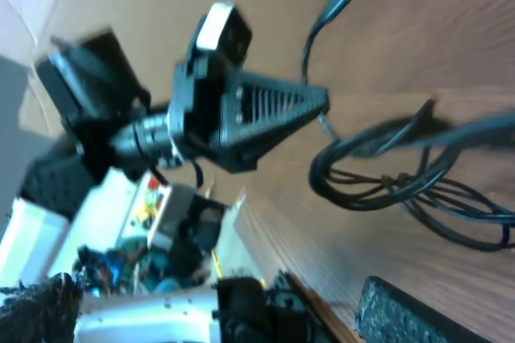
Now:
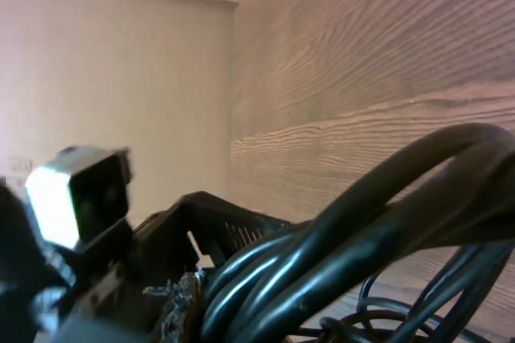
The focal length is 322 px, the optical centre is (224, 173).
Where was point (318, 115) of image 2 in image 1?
[410, 89]
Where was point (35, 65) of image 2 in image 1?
out of view
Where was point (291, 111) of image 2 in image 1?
[378, 81]
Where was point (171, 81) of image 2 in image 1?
[256, 21]
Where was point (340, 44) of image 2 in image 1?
[466, 29]
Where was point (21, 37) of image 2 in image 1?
out of view
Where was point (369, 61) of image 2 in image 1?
[494, 49]
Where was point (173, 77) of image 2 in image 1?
[259, 18]
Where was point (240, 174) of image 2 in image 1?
hidden
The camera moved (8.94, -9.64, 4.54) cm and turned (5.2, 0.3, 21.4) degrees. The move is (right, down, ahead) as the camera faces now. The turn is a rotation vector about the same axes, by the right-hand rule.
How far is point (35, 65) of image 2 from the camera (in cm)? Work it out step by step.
Match in image 1: out of view, so can't triangulate
Depth ~ 84.2 cm
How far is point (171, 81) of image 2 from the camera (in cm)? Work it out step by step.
Match in image 1: (256, 21)
Lens distortion: small
With the camera's turn undone = (256, 21) rotated by (-5.2, -0.3, -21.4) degrees = (203, 54)
Disparity in x = 203 - 171 = 32 px
Pixels from centre = 203 - 224 = -21 px
Depth = (focal length * move right - pixels from centre * move ahead) / disparity = (322 * 8.94 - (-21) * 4.54) / 32 = (2878.68 - (-95.34)) / 32 = 2974.02 / 32 = 92.9 cm
